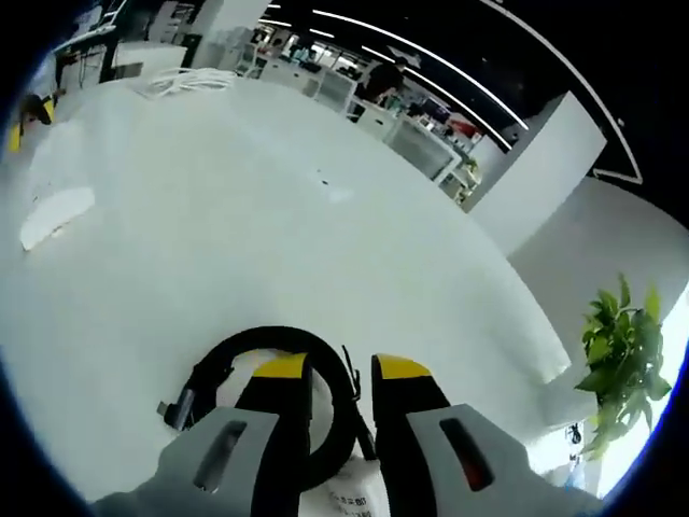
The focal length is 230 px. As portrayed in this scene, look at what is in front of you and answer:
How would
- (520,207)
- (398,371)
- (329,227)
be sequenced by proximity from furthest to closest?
1. (520,207)
2. (329,227)
3. (398,371)

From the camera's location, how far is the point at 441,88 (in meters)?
3.391

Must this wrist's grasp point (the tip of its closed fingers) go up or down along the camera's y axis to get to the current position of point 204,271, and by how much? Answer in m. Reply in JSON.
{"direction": "up", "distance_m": 0.044}

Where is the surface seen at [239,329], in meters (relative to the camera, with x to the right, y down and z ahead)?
(-0.070, 0.049, 0.139)

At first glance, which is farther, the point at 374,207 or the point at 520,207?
the point at 520,207

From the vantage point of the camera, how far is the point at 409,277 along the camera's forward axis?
281 millimetres

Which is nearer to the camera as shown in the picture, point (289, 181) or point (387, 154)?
point (289, 181)

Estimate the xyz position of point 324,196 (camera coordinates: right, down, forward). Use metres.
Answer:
(-0.024, -0.082, 0.301)

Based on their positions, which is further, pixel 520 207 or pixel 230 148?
pixel 520 207

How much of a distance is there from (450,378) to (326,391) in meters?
0.152

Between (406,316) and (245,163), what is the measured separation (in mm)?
270

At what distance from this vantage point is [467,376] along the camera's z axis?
0.713 ft

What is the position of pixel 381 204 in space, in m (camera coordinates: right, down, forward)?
(0.067, -0.091, 0.378)

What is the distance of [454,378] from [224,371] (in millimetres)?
228

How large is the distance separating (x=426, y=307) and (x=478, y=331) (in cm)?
12.2

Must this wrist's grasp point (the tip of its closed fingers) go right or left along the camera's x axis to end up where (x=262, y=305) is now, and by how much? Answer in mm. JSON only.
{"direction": "left", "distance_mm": 72}

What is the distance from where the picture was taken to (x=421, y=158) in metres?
1.252

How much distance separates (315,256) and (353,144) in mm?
446

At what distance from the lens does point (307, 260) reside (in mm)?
213

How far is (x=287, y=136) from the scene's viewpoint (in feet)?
1.249

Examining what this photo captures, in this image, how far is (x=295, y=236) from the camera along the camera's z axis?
225 millimetres

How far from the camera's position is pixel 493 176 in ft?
7.262

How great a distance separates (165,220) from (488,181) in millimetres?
3031

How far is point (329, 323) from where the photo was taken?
180mm

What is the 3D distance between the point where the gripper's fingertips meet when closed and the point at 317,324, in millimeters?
56

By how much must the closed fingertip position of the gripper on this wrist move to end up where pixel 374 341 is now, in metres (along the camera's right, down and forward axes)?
(0.017, 0.019, 0.062)

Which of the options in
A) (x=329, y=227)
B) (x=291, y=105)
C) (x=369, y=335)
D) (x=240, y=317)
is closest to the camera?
(x=240, y=317)
